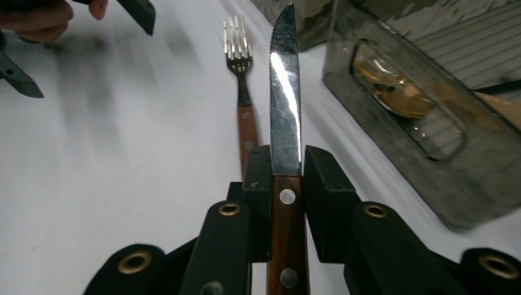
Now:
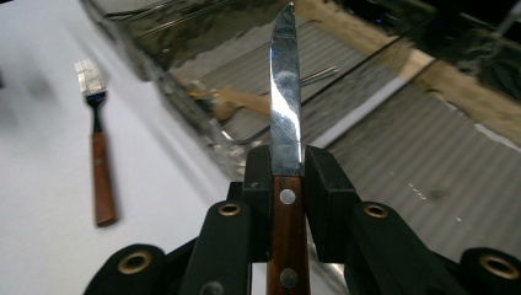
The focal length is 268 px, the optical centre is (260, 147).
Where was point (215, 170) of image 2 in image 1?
[405, 188]
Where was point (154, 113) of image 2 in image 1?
[312, 93]
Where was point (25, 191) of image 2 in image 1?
[161, 163]
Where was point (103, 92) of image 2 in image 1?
[249, 58]
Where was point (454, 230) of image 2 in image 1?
out of view
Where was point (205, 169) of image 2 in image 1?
[390, 183]
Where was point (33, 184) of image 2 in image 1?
[170, 157]
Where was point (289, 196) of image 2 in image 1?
moved
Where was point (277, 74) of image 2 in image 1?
moved
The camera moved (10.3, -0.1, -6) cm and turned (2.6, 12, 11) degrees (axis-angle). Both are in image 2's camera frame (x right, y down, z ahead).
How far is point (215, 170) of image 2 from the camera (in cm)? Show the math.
Match in image 1: (405, 188)
Lens distortion: small
Without the rotation = (405, 188) rotated by (-2.6, -12, -11) degrees = (345, 175)
Parallax in x = 345 - 215 = 130 px
Pixels from centre = 345 - 260 = 85 px
Depth = (focal length · move right - pixels from centre · move ahead) / parallax = (268 · 10.3 - 85 · (-6)) / 130 = (2760.4 - (-510)) / 130 = 3270.4 / 130 = 25.2 cm
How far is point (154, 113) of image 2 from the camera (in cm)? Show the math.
Match in image 1: (312, 93)
Lens distortion: small
Without the rotation = (312, 93) rotated by (-2.6, -12, -11) degrees = (246, 103)
Parallax in x = 246 - 154 = 92 px
Pixels from centre = 246 - 260 = -14 px
Depth = (focal length · move right - pixels from centre · move ahead) / parallax = (268 · 10.3 - (-14) · (-6)) / 92 = (2760.4 - 84) / 92 = 2676.4 / 92 = 29.1 cm
